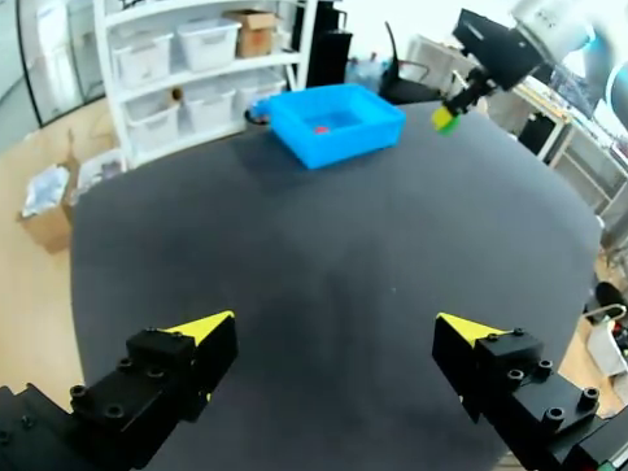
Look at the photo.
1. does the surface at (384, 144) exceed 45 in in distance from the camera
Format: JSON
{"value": false}
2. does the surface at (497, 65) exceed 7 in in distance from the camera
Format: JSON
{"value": true}
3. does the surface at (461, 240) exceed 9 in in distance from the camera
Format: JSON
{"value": true}
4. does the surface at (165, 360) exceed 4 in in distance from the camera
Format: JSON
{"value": false}
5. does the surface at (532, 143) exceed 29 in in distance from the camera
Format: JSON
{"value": true}
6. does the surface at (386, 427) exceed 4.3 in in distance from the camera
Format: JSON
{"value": true}
